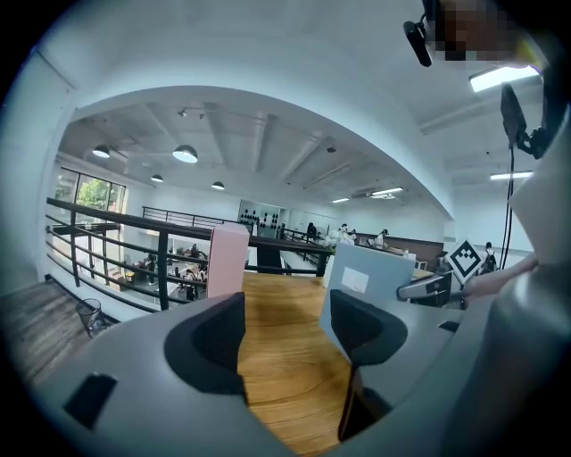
(1) Locate the pink box with one point.
Solution: (227, 260)
